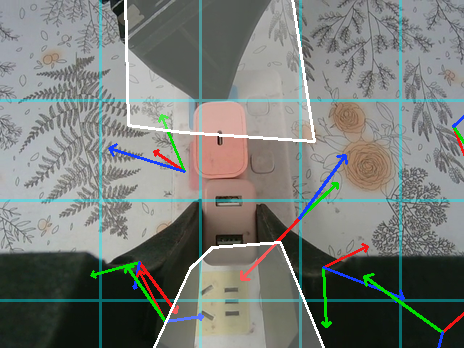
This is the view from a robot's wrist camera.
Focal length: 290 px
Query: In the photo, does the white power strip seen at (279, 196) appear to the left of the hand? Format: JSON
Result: {"estimate": false}
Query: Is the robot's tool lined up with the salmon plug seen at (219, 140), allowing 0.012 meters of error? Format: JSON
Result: {"estimate": false}
